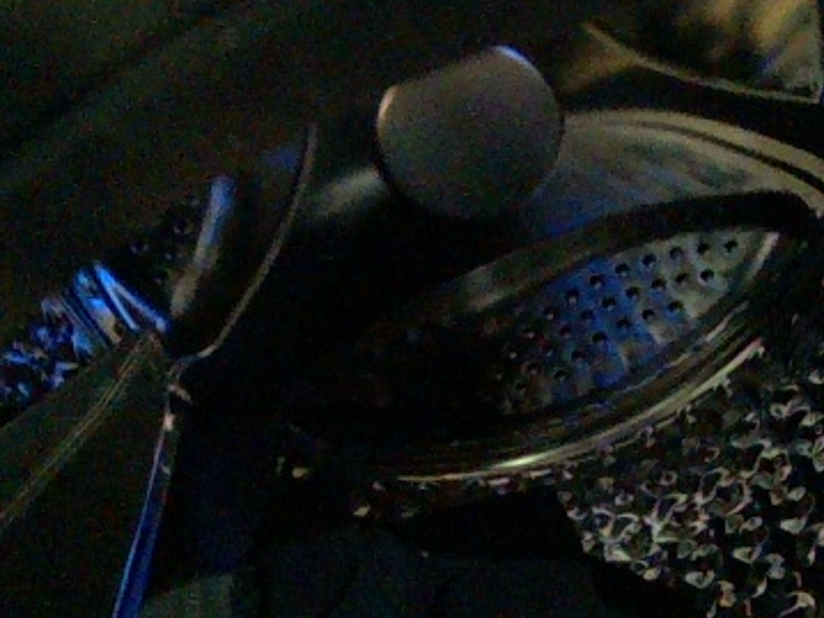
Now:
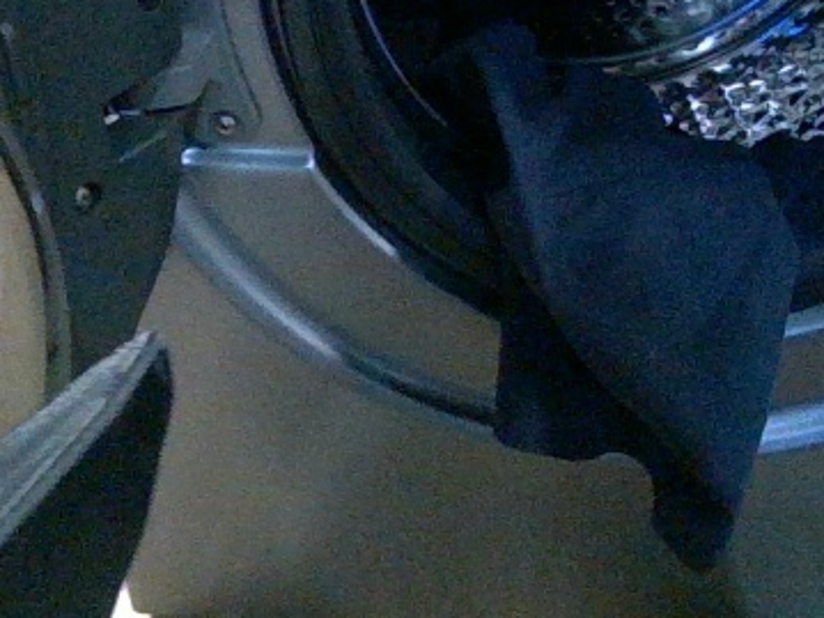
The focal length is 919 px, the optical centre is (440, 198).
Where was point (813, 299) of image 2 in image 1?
out of view
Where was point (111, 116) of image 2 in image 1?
out of view
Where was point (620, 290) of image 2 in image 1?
out of view
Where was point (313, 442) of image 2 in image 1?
out of view
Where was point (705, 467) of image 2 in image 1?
out of view
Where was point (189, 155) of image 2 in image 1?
out of view
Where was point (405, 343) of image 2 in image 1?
out of view
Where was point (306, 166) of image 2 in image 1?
out of view
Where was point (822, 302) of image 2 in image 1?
out of view
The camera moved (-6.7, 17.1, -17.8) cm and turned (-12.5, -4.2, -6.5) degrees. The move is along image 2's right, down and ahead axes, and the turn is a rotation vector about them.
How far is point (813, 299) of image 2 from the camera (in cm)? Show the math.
Match in image 1: out of view, so can't triangulate
Depth by eye ≈ 47.6 cm
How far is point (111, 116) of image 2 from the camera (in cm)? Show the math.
Match in image 1: out of view, so can't triangulate
Depth by eye ≈ 33.8 cm
